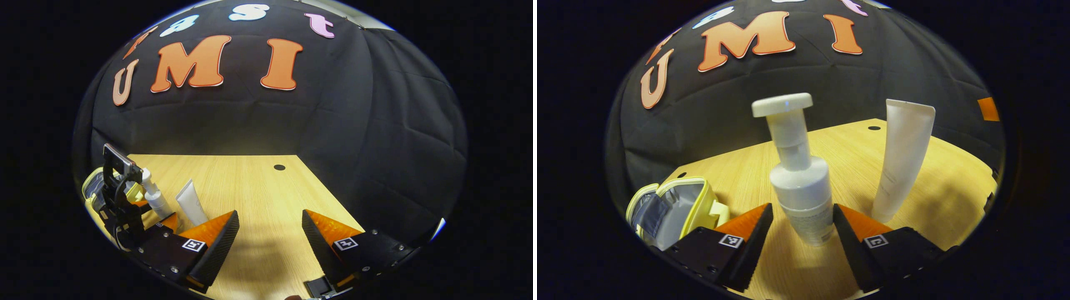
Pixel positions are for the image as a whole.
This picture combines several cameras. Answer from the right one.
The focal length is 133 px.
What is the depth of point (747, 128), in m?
0.488
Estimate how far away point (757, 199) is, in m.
0.246
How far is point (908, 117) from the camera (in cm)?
8.1
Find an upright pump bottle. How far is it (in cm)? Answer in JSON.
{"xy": [802, 182], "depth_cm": 8.9}
